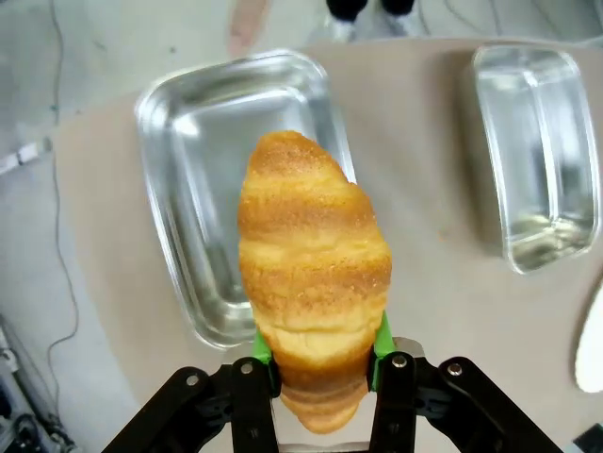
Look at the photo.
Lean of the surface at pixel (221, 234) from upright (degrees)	81°
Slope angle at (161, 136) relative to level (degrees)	81°
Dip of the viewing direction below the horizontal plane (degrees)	81°
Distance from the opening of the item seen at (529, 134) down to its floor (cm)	5.4 cm
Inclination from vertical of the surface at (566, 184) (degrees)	12°
